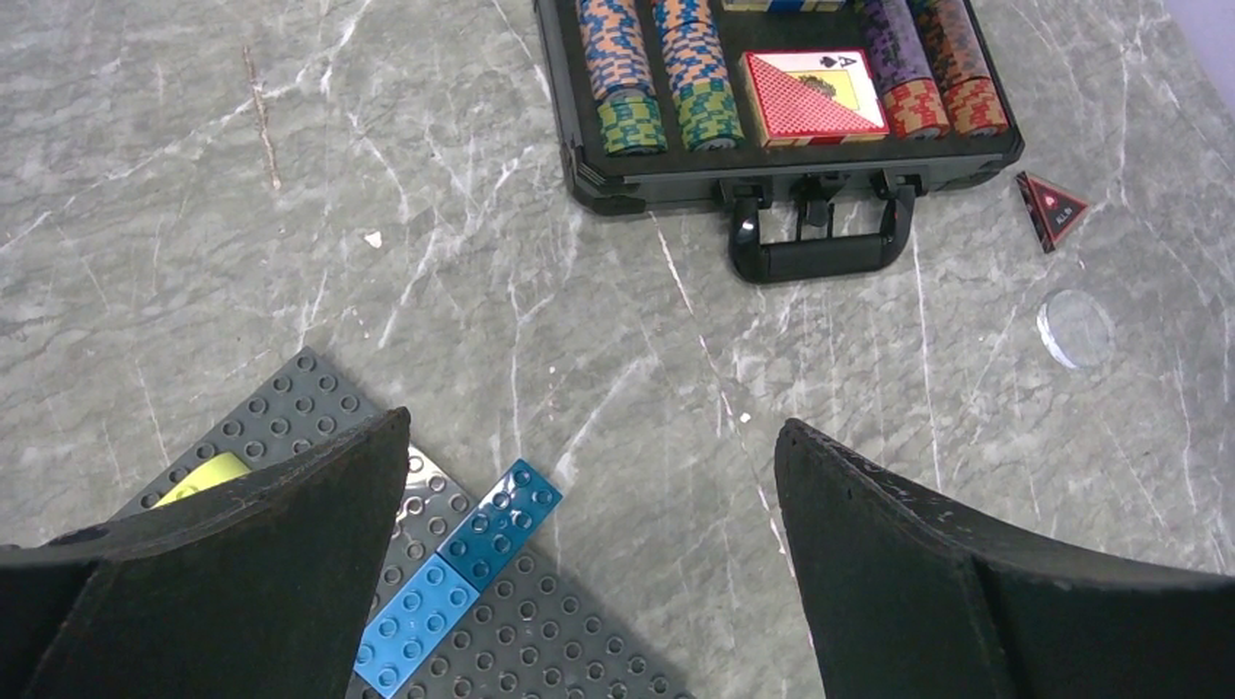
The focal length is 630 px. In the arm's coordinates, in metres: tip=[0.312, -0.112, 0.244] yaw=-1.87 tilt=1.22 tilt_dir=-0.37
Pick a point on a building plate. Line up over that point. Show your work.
Building plate: pixel (568, 641)
Where the gripper would land: (523, 503)
Error right in the image: about 0.029 m
Error up in the image: about -0.070 m
Image right, in the arm's axes = (cos(yaw), sin(yaw)) = (cos(-1.87), sin(-1.87)) = (-0.295, -0.956)
Image up, in the arm's axes = (-sin(yaw), cos(yaw)) = (0.956, -0.295)
Move = error right * image right + error up * image up = 0.029 * (-0.295, -0.956) + (-0.070) * (0.956, -0.295) = (-0.075, -0.007) m
Goal = tip + move = (0.312, -0.112) + (-0.075, -0.007) = (0.237, -0.119) m
Distance to move = sqrt((-0.075)^2 + (-0.007)^2) = 0.075 m
Lined up before the move (within 0.02 m)? 0.075 >= 0.02, so no
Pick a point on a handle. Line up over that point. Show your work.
Handle: pixel (814, 248)
Where the gripper would land: (523, 503)
Error right in the image: about 0.184 m
Error up in the image: about 0.174 m
Image right, in the arm's axes = (cos(yaw), sin(yaw)) = (cos(-1.87), sin(-1.87)) = (-0.295, -0.956)
Image up, in the arm's axes = (-sin(yaw), cos(yaw)) = (0.956, -0.295)
Move = error right * image right + error up * image up = 0.184 * (-0.295, -0.956) + 0.174 * (0.956, -0.295) = (0.112, -0.227) m
Goal = tip + move = (0.312, -0.112) + (0.112, -0.227) = (0.424, -0.339) m
Distance to move = sqrt(0.112^2 + (-0.227)^2) = 0.253 m
Lined up before the move (within 0.02 m)? 0.253 >= 0.02, so no
